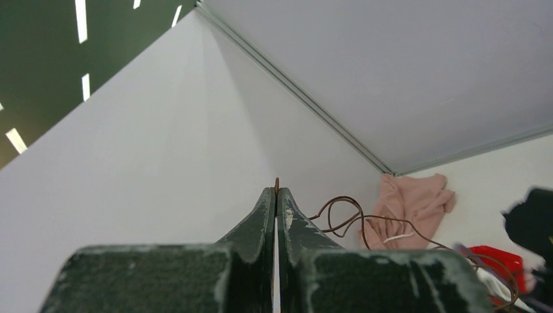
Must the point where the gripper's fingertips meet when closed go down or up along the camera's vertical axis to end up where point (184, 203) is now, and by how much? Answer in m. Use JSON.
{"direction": "down", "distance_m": 0.100}

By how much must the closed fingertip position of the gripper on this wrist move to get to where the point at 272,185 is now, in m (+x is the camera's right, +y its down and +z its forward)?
(-0.023, 0.069, 0.732)

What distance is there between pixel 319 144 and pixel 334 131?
4.12 inches

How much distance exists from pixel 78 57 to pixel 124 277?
3198 mm

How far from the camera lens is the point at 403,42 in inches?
29.83

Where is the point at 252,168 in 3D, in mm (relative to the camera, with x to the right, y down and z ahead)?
(-88, 34, 863)

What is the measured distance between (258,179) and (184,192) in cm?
22.3

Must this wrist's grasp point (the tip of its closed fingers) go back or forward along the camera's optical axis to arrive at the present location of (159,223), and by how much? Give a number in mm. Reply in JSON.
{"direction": "forward", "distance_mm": 537}

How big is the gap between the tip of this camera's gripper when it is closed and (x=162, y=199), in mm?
637

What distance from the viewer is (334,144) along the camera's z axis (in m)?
1.07

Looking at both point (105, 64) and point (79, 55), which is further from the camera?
point (105, 64)

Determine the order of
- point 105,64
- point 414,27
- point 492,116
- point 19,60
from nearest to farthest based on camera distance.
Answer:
point 414,27 < point 492,116 < point 19,60 < point 105,64

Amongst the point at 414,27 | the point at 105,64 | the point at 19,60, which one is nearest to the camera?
the point at 414,27

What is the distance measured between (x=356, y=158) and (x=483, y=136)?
418 millimetres

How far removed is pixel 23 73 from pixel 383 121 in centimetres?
279.8

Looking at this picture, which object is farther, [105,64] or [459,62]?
[105,64]

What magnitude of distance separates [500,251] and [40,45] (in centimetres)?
313.8

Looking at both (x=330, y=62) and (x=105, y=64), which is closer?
(x=330, y=62)

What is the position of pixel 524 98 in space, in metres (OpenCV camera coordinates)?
(0.644, -0.155, 0.737)

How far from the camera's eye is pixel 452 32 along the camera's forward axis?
0.69 meters

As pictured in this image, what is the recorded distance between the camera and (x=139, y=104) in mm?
752

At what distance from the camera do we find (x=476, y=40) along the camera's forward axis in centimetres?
68.4

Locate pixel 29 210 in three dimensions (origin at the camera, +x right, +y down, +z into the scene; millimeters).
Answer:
(-518, 110, 575)

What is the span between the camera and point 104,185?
0.65 meters

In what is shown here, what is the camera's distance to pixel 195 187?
75.9 centimetres

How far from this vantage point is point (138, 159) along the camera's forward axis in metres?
0.71

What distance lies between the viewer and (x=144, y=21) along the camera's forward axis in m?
2.83
